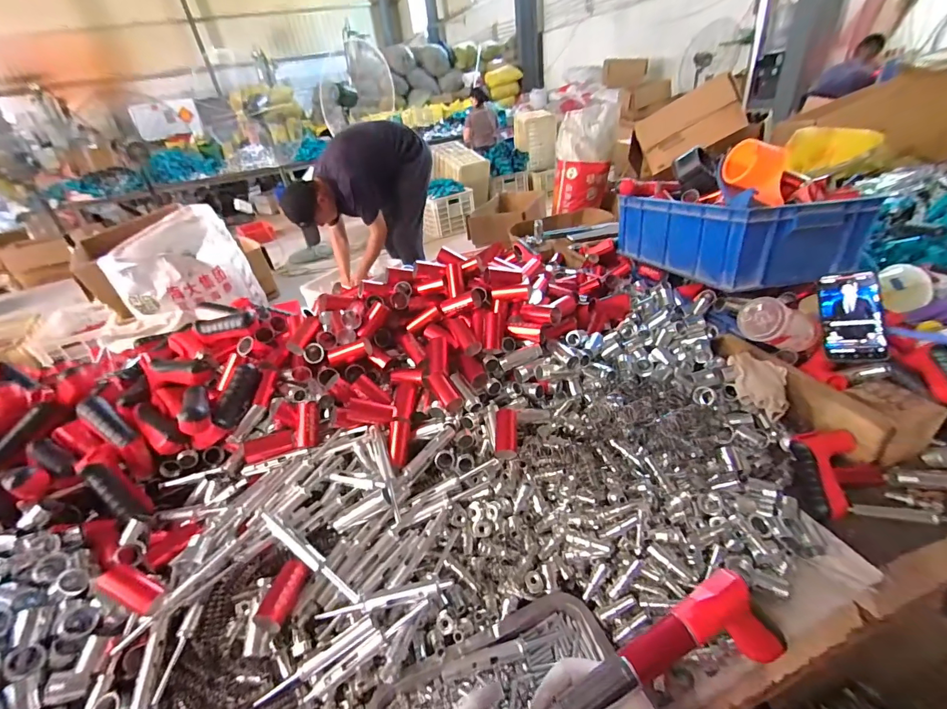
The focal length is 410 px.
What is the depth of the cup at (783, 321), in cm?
66.0
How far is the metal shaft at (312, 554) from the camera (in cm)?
46.9
